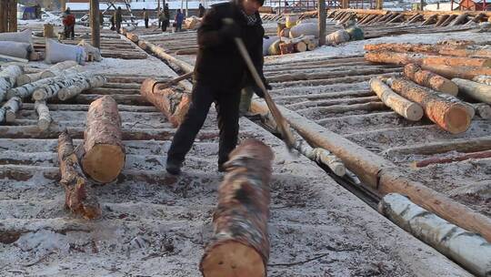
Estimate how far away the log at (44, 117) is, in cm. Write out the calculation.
Opposite edges: (41, 100), (45, 130)
True size: about 31.8 cm
Size in the image = sqrt((45 - 41)^2 + (130 - 100)^2) = 30 px
Focal length: about 570 px
Distance = focal length * true size / size in the image = 570 * 31.8 / 30 = 604.2 cm
